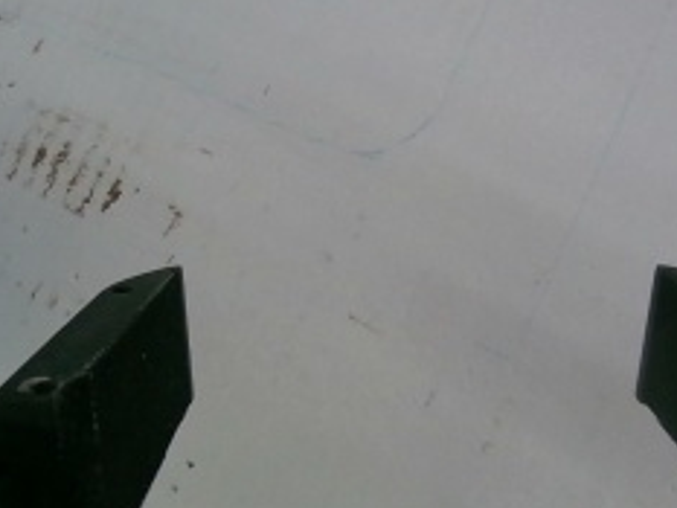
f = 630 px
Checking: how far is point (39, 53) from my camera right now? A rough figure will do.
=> Approximately 0.32 m.
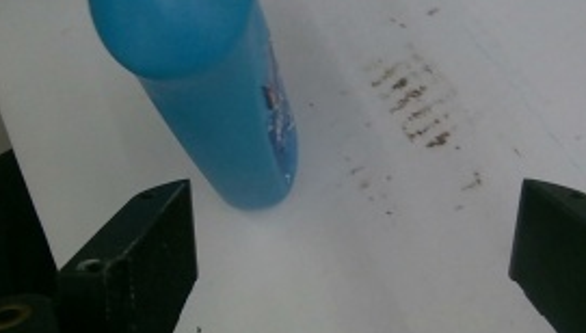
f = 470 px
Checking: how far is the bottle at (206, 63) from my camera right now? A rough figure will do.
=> Approximately 0.15 m.
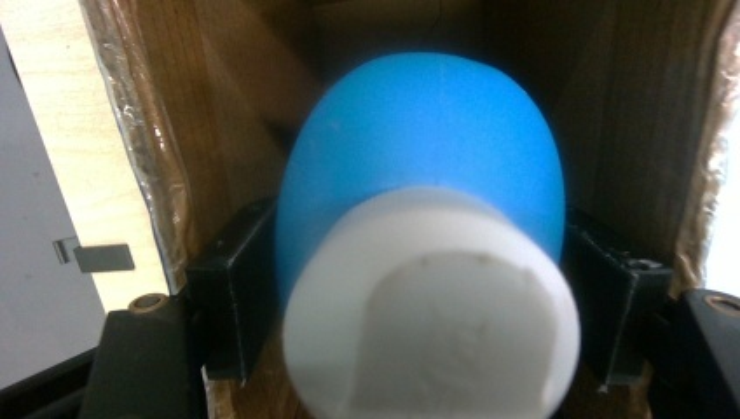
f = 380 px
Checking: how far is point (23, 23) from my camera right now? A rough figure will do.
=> Approximately 0.24 m.
